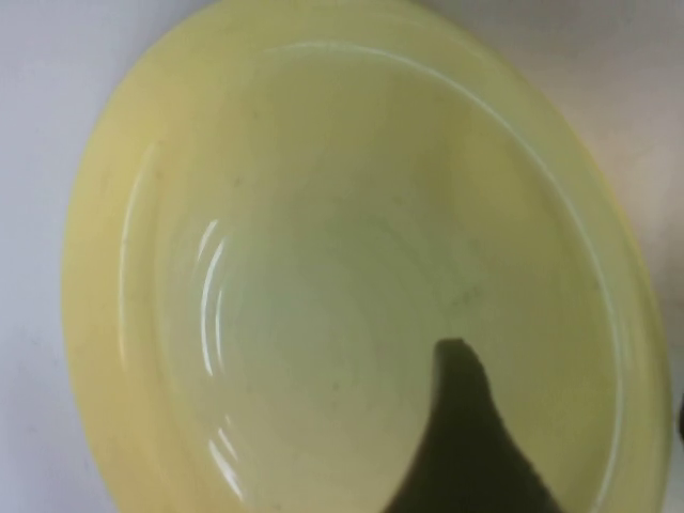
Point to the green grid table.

Not found

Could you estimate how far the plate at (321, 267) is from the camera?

18.9 cm

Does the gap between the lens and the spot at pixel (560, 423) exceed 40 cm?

No

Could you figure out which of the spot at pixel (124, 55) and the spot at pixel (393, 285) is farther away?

The spot at pixel (124, 55)

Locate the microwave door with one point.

No microwave door visible

